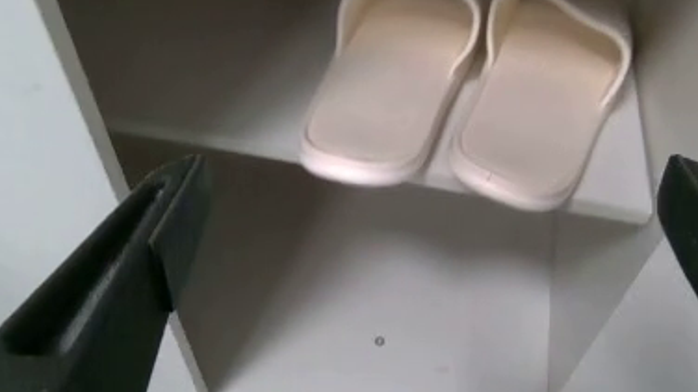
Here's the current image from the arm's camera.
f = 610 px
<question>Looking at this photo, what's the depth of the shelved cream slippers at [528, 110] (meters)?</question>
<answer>0.340 meters</answer>
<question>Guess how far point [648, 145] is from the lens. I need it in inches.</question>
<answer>12.7 inches</answer>
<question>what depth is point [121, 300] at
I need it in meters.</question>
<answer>0.089 meters</answer>
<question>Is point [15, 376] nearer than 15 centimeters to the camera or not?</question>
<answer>Yes</answer>
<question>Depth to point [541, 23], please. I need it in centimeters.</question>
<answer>38.1 centimeters</answer>
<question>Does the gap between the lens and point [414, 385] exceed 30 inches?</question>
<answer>No</answer>
